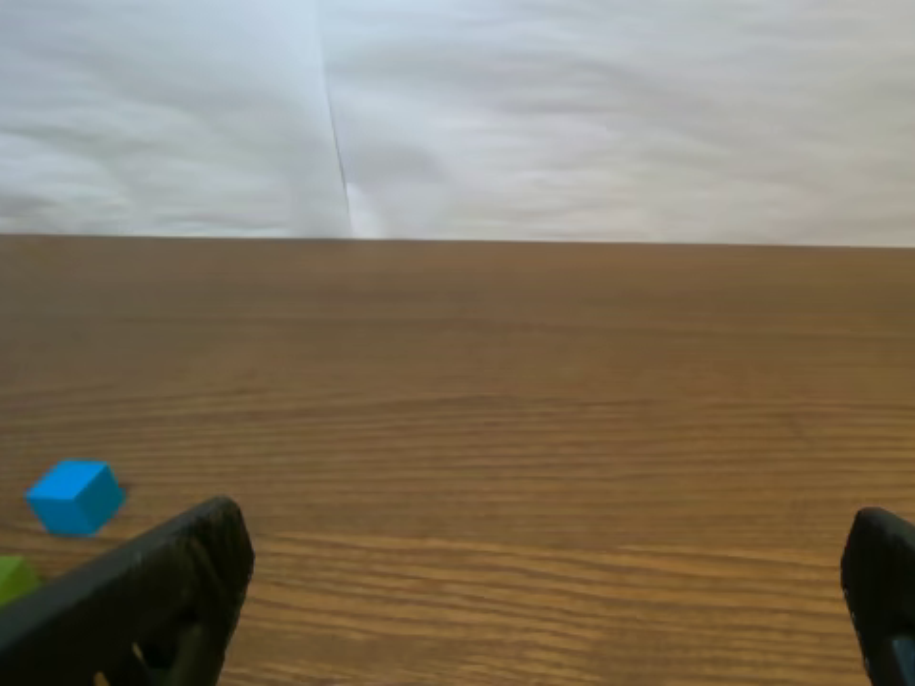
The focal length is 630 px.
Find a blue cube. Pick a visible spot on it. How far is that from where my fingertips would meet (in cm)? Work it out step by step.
Where the fingertips would meet: at (544, 541), depth: about 9.9 cm
Blue cube: at (77, 496), depth: about 31.1 cm
Ahead = object depth - fingertip depth = 31.1 - 9.9 = 21.2 cm
Right of the fingertips: about -23.4 cm
Down from the fingertips: about 4.3 cm
Distance = sqrt(ahead^2 + right^2 + down^2) = sqrt(21.2^2 + (-23.4)^2 + 4.3^2) = 31.9 cm
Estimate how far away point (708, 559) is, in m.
0.307
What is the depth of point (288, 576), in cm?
30.0
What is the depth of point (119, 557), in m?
0.077
